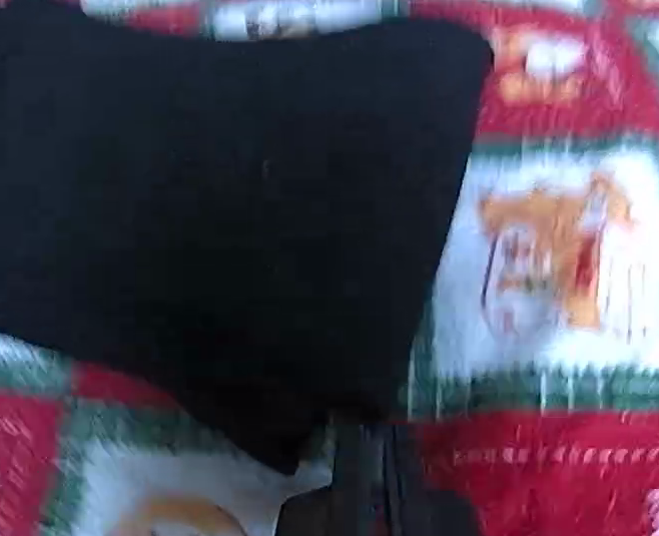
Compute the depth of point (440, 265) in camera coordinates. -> 16.9 cm
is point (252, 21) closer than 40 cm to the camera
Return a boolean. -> true
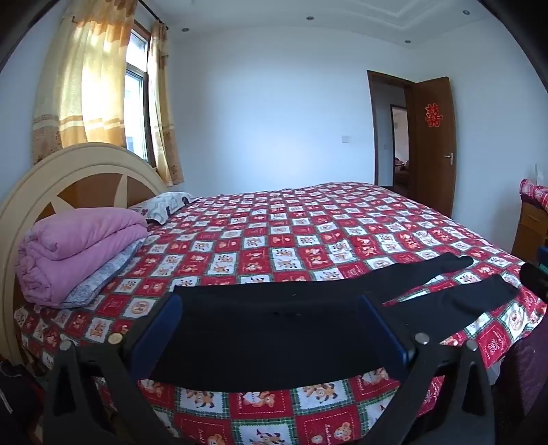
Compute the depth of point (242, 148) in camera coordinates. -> 231.8 cm
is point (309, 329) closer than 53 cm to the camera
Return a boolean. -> true
